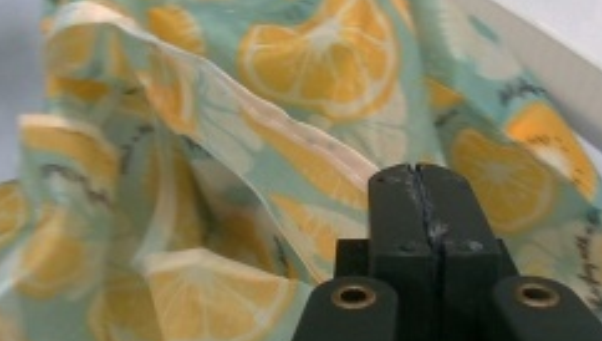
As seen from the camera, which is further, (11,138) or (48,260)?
(11,138)

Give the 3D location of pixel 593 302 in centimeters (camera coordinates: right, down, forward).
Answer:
(11.9, 5.4, 20.4)

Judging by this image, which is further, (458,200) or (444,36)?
(444,36)

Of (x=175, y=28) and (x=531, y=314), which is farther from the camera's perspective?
(x=175, y=28)

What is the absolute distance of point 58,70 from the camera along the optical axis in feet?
0.610

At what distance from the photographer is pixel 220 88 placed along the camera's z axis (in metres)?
0.168

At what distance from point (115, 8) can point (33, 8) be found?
0.959 feet

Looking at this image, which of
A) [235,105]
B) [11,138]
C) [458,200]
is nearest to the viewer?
[458,200]

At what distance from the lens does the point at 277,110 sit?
6.31 inches

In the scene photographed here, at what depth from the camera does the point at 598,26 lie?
0.291m

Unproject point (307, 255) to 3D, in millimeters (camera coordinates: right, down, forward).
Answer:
(2, 25, 157)

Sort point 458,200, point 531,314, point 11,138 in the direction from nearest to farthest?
point 531,314 < point 458,200 < point 11,138

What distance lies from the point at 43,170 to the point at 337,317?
0.144 m

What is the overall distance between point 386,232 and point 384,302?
18 millimetres

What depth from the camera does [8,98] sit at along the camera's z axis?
391 millimetres

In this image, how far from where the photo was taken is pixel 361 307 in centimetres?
7.0

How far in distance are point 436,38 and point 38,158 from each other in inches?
5.46

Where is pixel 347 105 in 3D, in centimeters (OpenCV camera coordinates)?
(1.5, -2.0, 16.7)

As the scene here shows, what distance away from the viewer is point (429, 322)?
0.262 feet

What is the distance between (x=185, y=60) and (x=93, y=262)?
2.82 inches

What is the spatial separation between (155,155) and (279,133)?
0.053 m

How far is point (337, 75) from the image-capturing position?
169 millimetres

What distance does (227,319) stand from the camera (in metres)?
0.173
